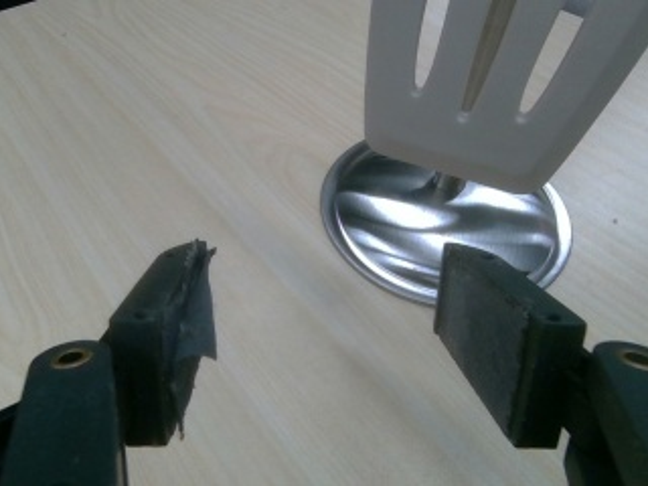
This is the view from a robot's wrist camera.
(1) Estimate depth: the surface at column 310, row 446. Give it in m.
Solution: 0.194
(2) Now find how far the spatula blade at column 501, row 92 is from the surface at column 493, row 171. Give it in m.
Solution: 0.025
(3) Is it the case that the spatula blade at column 501, row 92 lies farther from the camera than the surface at column 646, row 375?
Solution: Yes
(4) Which sits in front relative to the camera, the surface at column 339, row 260 or the surface at column 493, row 171?
Solution: surface at column 493, row 171
(5) closer one? the surface at column 314, row 63 / the surface at column 531, row 37
Solution: surface at column 531, row 37
(6) I want to know how far the surface at column 203, row 401 is from the camera. Give it in m.
Solution: 0.201
